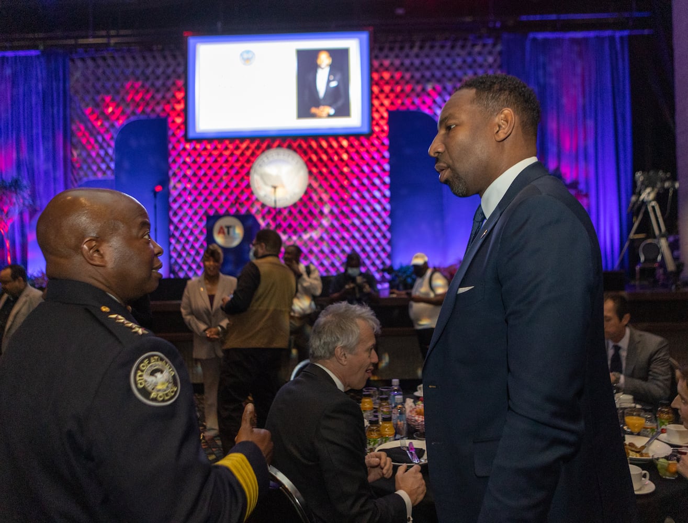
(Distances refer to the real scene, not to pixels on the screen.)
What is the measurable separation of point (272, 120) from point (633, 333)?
3833mm

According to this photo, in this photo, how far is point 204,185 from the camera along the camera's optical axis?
6.53m

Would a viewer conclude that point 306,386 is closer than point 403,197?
Yes

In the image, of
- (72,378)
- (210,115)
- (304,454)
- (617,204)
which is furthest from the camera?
(617,204)

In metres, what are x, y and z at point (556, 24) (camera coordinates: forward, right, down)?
(6.25, 2.39, -2.67)

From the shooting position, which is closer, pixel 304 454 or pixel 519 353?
pixel 519 353

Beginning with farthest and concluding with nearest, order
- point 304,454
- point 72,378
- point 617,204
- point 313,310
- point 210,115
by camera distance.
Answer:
1. point 617,204
2. point 210,115
3. point 313,310
4. point 304,454
5. point 72,378

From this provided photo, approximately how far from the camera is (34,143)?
6.72 metres

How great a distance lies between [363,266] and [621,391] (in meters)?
4.34

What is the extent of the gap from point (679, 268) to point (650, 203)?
1645mm

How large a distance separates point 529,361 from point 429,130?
239 inches

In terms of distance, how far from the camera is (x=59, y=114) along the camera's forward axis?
21.9 ft

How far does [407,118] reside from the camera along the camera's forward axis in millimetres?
6512

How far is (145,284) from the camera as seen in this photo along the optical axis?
0.85 m

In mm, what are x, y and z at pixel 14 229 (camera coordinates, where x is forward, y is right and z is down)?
(6621, -3929, -378)

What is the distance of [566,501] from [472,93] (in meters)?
0.62

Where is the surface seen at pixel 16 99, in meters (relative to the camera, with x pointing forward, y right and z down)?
(6.77, -4.00, -1.98)

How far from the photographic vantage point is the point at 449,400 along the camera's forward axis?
2.74 feet

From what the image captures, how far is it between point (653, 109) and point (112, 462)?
23.5 ft

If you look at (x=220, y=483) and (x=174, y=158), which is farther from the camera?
(x=174, y=158)

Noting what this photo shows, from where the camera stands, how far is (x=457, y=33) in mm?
6266

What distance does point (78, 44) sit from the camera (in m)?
6.43

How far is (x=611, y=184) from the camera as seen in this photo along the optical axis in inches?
248
